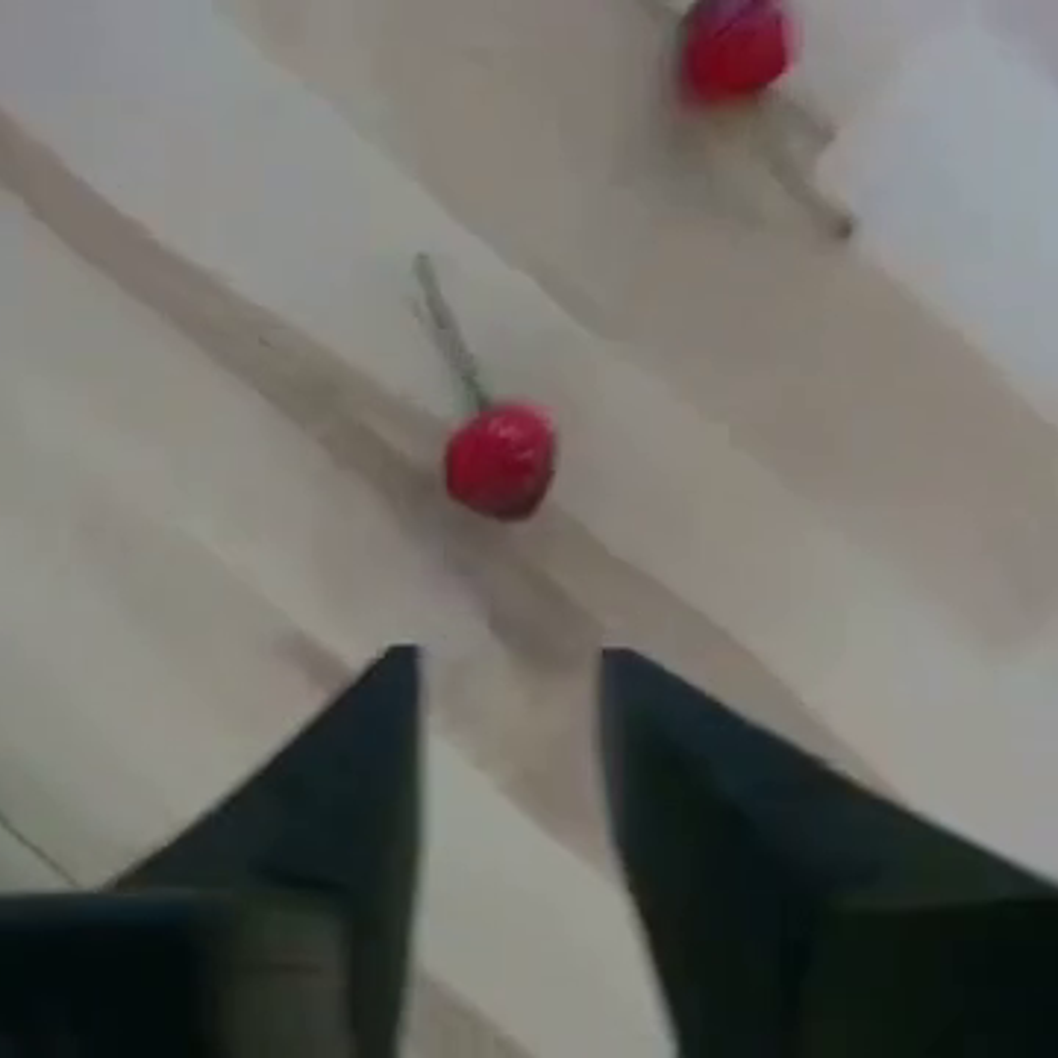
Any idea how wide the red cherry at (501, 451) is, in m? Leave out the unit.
0.021
